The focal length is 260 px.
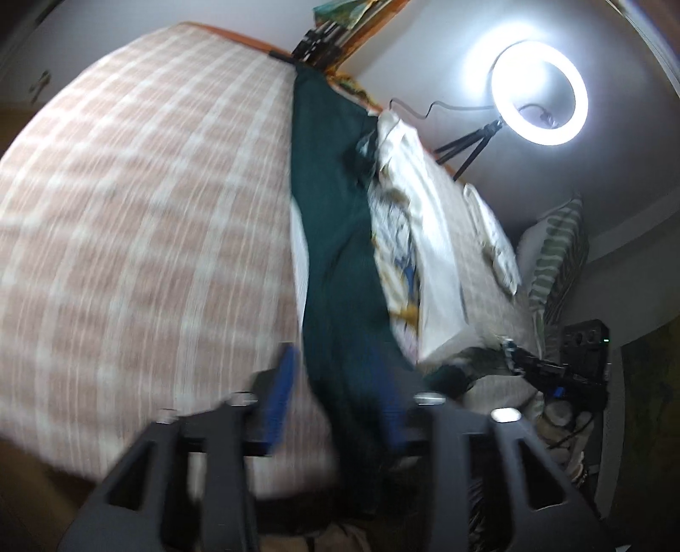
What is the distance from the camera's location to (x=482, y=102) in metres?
0.43

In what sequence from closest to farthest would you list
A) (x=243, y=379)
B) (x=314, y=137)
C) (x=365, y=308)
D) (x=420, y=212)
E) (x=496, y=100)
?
(x=243, y=379) → (x=365, y=308) → (x=314, y=137) → (x=420, y=212) → (x=496, y=100)

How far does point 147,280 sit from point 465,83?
2.160 ft

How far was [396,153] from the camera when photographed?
1.302 ft

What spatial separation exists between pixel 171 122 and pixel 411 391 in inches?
10.36

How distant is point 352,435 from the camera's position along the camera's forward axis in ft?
0.53

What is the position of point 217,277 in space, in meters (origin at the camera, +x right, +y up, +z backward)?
(-0.074, 0.004, -0.156)

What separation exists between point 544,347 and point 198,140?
108.3 centimetres

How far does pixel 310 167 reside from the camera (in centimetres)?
24.4

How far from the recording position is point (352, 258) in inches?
9.04

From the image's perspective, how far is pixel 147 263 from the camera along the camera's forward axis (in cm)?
12.9

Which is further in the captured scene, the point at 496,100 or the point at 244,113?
the point at 496,100

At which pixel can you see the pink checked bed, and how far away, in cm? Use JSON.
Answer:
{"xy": [128, 212], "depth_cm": 12.8}

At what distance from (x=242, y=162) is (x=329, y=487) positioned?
0.27 metres

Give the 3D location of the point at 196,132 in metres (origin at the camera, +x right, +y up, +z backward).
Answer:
(-0.122, 0.135, -0.181)

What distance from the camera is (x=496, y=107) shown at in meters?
0.42

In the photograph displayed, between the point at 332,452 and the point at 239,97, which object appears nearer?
the point at 332,452

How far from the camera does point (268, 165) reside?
0.22m
